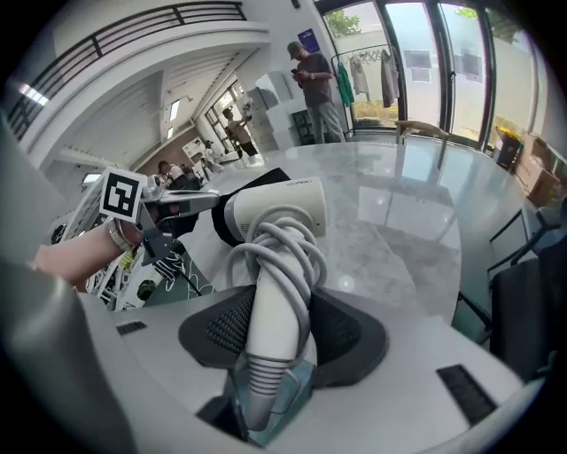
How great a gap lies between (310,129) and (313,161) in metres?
2.747

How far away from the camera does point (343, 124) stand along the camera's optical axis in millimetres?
2093

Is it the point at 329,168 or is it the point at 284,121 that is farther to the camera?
the point at 284,121

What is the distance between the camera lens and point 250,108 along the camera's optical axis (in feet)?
8.081

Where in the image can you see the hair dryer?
(276, 208)

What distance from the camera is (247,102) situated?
92.01 inches

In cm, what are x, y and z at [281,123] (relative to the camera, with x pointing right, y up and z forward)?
(-9.5, 201.2, 236.1)

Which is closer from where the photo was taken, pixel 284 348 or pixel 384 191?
pixel 284 348

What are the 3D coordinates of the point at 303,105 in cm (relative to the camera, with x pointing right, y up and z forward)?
(35.3, 236.1, 219.3)

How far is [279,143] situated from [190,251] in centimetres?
307.0

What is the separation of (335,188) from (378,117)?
112.30 inches

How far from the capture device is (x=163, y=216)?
19.8 cm

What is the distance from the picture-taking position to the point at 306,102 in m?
1.377

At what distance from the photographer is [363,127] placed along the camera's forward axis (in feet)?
6.995

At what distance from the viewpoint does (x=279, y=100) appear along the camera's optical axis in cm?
205.8

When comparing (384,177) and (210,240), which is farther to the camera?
(210,240)

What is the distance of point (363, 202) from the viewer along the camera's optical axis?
0.284m

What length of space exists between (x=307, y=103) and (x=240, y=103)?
2.167 m
